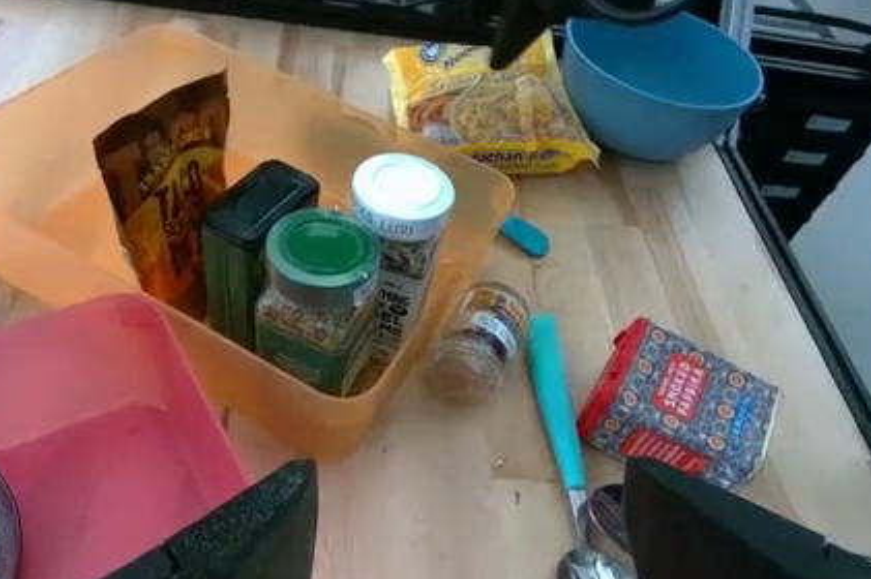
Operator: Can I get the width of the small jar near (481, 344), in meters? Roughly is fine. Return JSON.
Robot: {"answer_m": 0.04}
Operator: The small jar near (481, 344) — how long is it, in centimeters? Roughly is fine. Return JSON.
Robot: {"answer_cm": 7}
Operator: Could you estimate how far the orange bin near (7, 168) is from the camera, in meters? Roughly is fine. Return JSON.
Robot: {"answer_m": 0.37}
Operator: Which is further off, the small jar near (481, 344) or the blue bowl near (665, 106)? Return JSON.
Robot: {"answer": "blue bowl"}
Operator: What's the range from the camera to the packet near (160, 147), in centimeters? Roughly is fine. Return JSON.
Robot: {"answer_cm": 29}
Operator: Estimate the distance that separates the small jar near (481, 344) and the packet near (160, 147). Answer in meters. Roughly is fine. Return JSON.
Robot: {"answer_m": 0.17}
